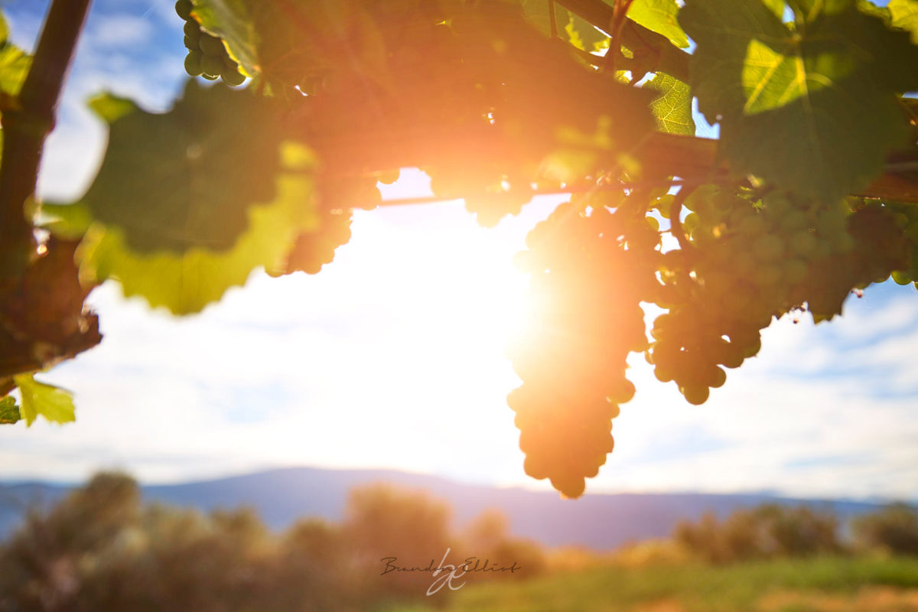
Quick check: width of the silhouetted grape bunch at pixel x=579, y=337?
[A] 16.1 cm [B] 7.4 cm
B
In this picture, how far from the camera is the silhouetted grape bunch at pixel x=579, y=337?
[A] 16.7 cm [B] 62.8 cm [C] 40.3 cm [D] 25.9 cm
C
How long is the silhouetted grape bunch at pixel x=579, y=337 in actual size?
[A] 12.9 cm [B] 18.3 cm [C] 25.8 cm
B
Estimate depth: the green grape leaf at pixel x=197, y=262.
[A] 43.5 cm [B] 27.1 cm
B
